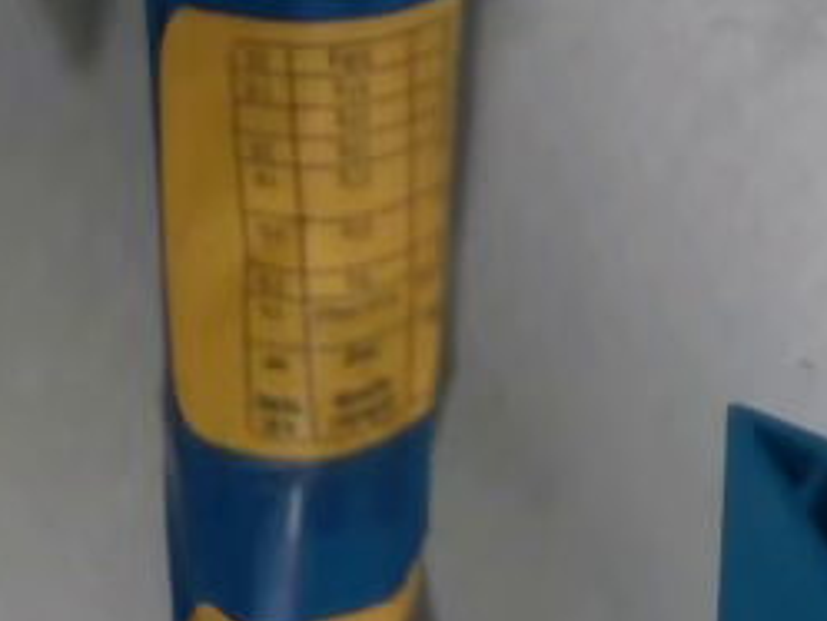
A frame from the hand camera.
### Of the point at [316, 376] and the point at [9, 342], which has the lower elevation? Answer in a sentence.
It's the point at [9, 342].

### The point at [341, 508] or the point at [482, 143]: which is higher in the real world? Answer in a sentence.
It's the point at [341, 508].

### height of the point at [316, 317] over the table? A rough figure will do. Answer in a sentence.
Its height is 3 cm.

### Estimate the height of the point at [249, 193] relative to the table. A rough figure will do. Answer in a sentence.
Its height is 3 cm.

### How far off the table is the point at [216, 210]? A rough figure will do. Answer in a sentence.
It's 3 cm up.

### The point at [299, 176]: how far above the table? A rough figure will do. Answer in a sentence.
Its height is 3 cm.

